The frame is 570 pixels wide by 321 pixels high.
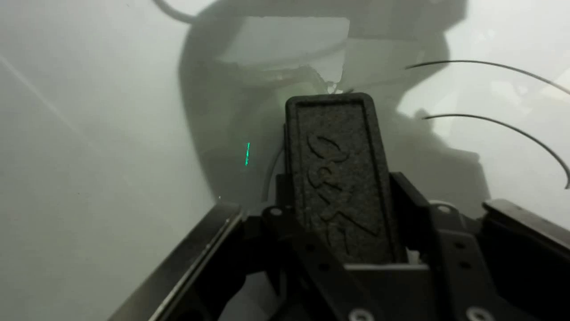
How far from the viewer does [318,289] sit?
0.249 feet

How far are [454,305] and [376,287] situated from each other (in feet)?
0.069

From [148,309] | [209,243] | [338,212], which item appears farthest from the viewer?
[338,212]

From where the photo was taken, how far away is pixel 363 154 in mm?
161

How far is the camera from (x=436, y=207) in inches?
5.01

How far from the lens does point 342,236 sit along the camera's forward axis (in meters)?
0.141

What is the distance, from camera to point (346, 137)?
165mm

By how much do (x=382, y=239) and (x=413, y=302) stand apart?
57 millimetres

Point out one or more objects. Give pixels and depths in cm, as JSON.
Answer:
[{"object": "eraser", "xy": [336, 147], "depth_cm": 16.2}]

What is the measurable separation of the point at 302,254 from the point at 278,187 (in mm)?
59

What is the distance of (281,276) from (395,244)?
5.7 cm

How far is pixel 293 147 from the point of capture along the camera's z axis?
161mm

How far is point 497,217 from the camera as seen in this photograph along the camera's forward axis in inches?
4.61

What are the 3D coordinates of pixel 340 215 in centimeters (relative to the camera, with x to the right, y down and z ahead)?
(2.5, 2.4, 14.5)

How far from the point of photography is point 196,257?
96 mm

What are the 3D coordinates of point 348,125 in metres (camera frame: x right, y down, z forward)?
(0.033, -0.018, 0.168)

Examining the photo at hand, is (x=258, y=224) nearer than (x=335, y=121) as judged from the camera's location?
Yes

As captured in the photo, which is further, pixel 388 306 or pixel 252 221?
pixel 252 221
